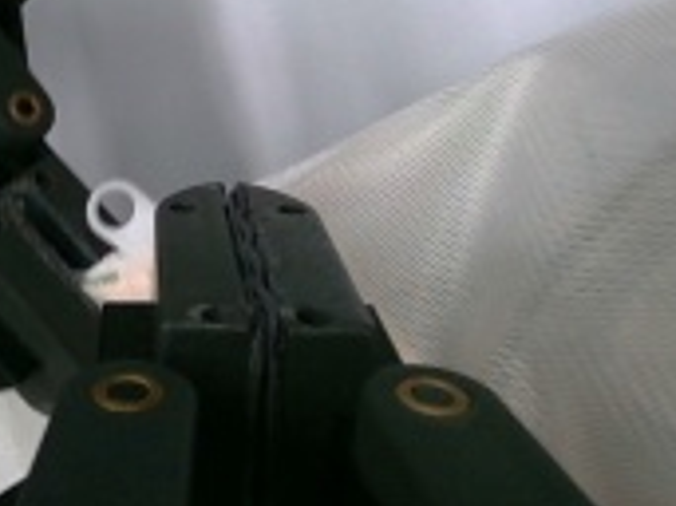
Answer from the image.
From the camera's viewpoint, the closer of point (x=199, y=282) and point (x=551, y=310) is point (x=199, y=282).
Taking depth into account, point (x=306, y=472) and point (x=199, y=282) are 20 mm apart.
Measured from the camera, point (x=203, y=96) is 180 mm away.
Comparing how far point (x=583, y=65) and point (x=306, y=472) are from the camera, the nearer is point (x=306, y=472).
